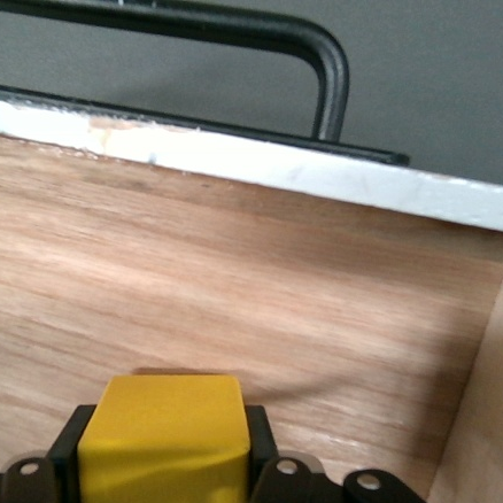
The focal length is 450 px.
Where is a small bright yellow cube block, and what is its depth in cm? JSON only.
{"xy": [165, 442], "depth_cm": 12.2}
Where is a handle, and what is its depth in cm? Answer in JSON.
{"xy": [277, 33], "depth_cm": 12.3}
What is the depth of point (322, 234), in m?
0.160
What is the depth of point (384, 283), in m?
0.163
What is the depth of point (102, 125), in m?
0.099
